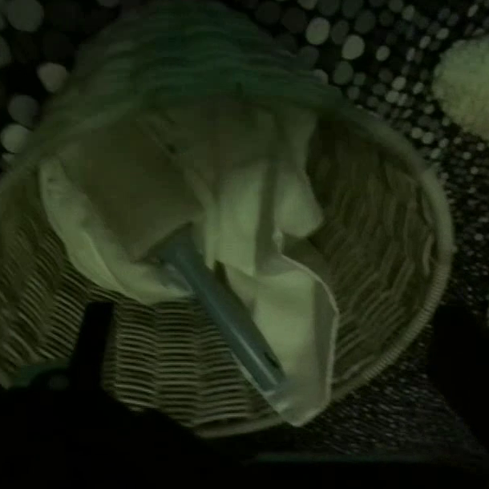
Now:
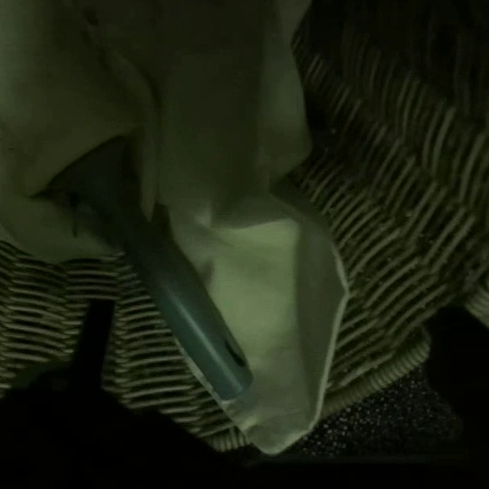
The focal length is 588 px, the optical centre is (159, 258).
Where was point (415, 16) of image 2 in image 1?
[366, 143]
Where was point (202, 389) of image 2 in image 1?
[251, 386]
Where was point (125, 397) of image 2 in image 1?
[199, 393]
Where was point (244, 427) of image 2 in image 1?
[279, 410]
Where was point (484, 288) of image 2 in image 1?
[423, 308]
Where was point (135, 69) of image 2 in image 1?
[198, 178]
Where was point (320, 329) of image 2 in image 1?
[325, 340]
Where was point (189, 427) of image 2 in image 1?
[245, 413]
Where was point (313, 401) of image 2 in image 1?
[323, 388]
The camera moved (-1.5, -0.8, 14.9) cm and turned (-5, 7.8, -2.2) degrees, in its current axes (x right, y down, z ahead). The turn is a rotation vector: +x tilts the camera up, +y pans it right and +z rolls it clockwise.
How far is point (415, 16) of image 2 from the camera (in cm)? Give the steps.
In image 1: (366, 143)
Lens distortion: small
Corrected for the turn = (366, 143) rotated by (5, -7.8, 2.2) degrees = (288, 101)
Disparity in x = 288 - 415 = -127 px
Pixels from centre = 288 - 159 = 129 px
Depth = (focal length * move right - pixels from centre * move ahead) / disparity = (588 * (-1.5) - 129 * 14.9) / (-127) = (-882 - 1922.1) / (-127) = -2804.1 / (-127) = 22.1 cm
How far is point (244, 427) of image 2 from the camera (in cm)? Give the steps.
In image 1: (279, 410)
Lens distortion: small
Corrected for the turn = (279, 410) rotated by (5, -7.8, 2.2) degrees = (191, 357)
Disparity in y = 357 - 427 = -70 px
Pixels from centre = 357 - 258 = 99 px
Depth = (focal length * move down - pixels from centre * move ahead) / disparity = (588 * (-0.8) - 99 * 14.9) / (-70) = (-470.4 - 1475.1) / (-70) = -1945.5 / (-70) = 27.8 cm
